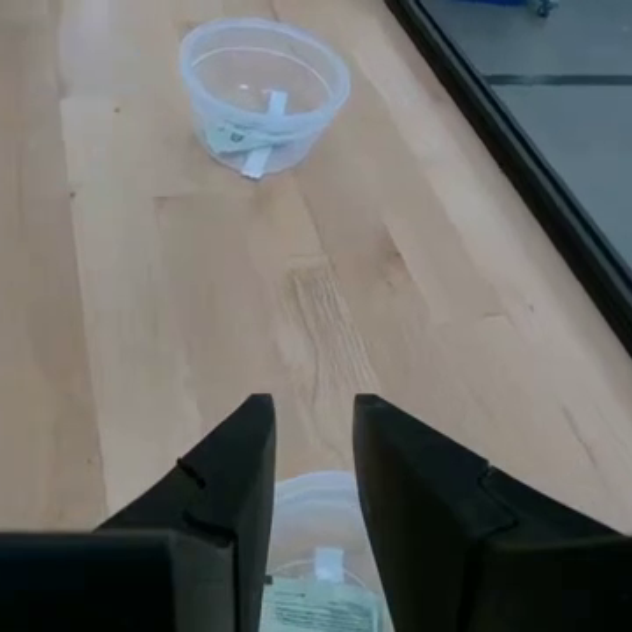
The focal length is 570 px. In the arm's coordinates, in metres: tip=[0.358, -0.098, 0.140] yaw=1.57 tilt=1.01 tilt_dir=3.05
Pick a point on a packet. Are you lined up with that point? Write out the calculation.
Packet: at (309, 610)
Where the gripper would land if it went straight down: (226, 589)
Gap right in the image ~ 0.032 m
Gap up in the image ~ -0.008 m
Image right, in the arm's axes = (cos(yaw), sin(yaw)) = (cos(1.57), sin(1.57)) = (0.001, 1.000)
Image up, in the arm's axes = (-sin(yaw), cos(yaw)) = (-1.000, 0.001)
Move = gap right * image right + gap up * image up = 0.032 * (0.001, 1.000) + (-0.008) * (-1.000, 0.001) = (0.008, 0.032) m
Goal = tip + move = (0.358, -0.098) + (0.008, 0.032) = (0.366, -0.066) m
Distance to move = sqrt(0.008**2 + 0.032**2) = 0.033 m
Lined up (within 0.02 m)? 0.033 >= 0.02, so no
